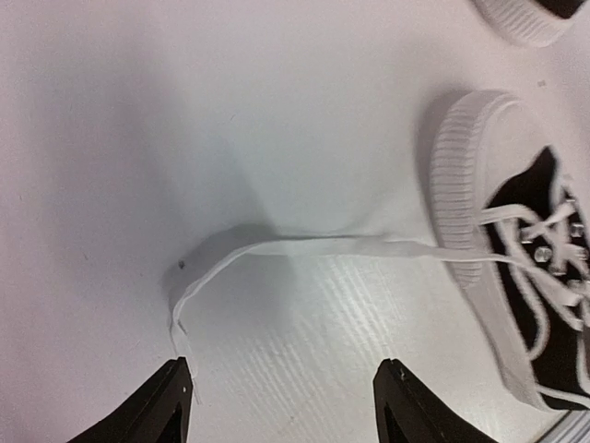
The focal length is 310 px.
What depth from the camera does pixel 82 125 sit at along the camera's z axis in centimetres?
15.8

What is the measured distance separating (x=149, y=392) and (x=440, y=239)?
172mm

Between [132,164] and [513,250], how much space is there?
0.701 feet

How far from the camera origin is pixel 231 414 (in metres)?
0.17

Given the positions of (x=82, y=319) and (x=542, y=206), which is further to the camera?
(x=82, y=319)

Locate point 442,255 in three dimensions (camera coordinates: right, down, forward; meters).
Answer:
(0.096, 0.024, 0.176)

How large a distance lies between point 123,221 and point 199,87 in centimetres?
8.7

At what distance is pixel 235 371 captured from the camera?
0.17 meters

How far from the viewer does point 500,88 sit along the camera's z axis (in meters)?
0.18

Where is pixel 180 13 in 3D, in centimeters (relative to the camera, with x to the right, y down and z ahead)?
(-6.6, -12.6, 16.0)

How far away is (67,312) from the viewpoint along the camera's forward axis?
0.523 feet

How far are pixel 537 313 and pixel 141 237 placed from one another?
0.23m

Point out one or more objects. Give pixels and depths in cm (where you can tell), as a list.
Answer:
- white bench [138,111]: 16.0 cm
- long white lace [313,247]

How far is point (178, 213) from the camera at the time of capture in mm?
164

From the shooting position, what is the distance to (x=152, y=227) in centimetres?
16.3

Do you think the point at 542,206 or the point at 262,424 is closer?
the point at 542,206

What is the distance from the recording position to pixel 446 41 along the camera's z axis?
0.17 m
